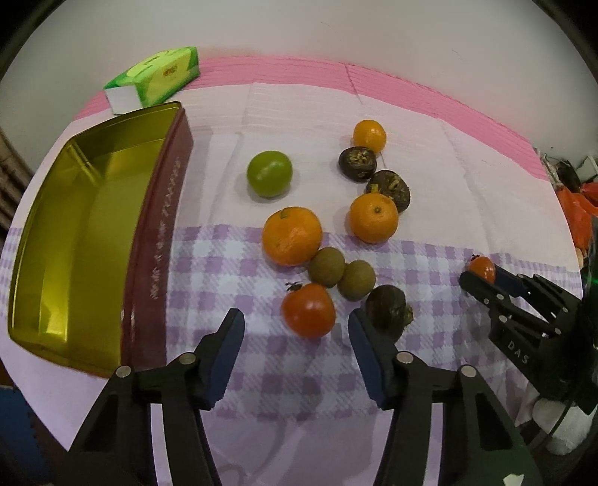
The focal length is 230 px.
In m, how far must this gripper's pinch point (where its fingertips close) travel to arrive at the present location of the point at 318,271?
0.03

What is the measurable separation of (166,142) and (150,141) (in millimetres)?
100

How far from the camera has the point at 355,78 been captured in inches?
12.13

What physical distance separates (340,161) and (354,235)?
73 millimetres

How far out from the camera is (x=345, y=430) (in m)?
0.12

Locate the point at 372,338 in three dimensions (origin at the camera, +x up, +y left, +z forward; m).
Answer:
(-0.034, -0.030, 0.086)

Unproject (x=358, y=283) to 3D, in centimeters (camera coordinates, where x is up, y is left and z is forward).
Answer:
(-1.9, -3.9, 14.5)

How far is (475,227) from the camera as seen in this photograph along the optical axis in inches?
8.01

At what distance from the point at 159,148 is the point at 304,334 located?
0.23 metres

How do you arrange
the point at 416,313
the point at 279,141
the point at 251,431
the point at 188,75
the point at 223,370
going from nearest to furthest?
the point at 223,370
the point at 251,431
the point at 416,313
the point at 279,141
the point at 188,75

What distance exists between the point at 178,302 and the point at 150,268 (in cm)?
3.5

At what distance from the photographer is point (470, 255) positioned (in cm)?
18.8

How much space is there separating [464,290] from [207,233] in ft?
0.73

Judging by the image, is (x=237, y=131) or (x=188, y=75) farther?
(x=188, y=75)

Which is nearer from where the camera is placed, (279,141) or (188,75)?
(279,141)

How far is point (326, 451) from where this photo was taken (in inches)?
4.46

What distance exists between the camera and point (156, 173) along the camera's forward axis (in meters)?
0.13

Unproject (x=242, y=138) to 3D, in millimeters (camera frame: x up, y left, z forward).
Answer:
(119, 57, 213)

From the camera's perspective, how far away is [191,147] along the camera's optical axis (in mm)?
202

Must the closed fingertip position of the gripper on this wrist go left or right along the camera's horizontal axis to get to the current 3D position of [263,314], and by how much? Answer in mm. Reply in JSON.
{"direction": "left", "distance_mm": 23}

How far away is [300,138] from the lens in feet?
0.72

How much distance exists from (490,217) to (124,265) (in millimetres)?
395

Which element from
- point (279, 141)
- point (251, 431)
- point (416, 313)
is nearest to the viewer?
point (251, 431)

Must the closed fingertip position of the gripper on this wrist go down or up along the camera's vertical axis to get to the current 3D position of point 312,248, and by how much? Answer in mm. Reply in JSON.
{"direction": "up", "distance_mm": 38}

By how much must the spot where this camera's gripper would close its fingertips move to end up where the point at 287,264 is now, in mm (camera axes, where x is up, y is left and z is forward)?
(28, 6, 19)

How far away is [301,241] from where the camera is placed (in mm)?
141

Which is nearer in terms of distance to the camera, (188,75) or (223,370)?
(223,370)
